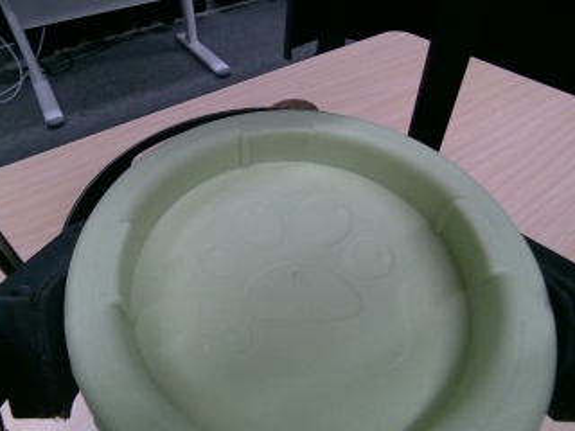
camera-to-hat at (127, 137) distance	No hat visible.
can see the pale green round dish	Yes.
